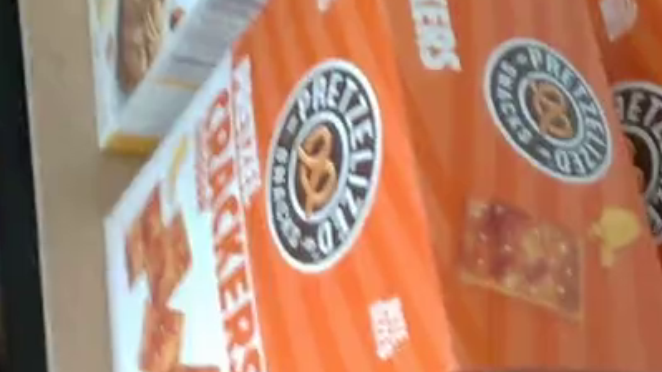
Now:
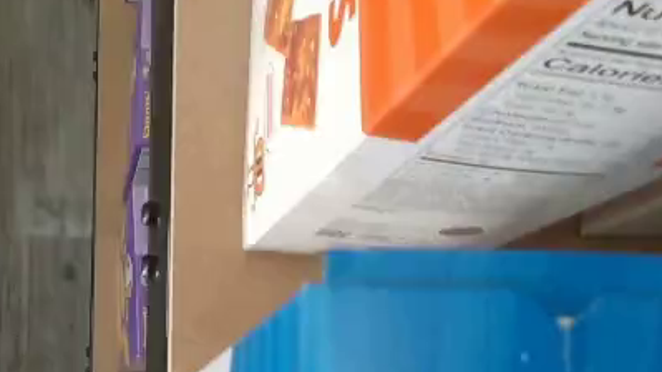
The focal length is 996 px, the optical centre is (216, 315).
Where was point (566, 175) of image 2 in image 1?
out of view
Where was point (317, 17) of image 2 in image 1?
[215, 368]
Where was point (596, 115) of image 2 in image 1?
out of view
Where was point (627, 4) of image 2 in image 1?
out of view
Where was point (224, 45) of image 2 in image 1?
[93, 370]
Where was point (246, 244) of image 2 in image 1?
out of view
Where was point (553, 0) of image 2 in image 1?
out of view
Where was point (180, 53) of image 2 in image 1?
out of view
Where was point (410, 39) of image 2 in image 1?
out of view
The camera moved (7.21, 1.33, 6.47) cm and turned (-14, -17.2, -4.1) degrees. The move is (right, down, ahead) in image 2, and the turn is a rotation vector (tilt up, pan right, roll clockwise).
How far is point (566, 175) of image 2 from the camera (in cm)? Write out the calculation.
Match in image 1: out of view, so can't triangulate
Depth by eye ~ 21.8 cm
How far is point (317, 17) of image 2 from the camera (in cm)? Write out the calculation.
Match in image 1: (215, 368)
Lens distortion: small
Without the rotation = (215, 368) rotated by (14, 17.2, 4.1) degrees = (532, 128)
Disparity in x = 532 - 317 = 215 px
Pixels from centre = 532 - 216 = 316 px
Depth = (focal length * move right - pixels from centre * move ahead) / disparity = (996 * 7.21 - 316 * 6.47) / 215 = (7181.16 - 2044.52) / 215 = 5136.64 / 215 = 23.9 cm
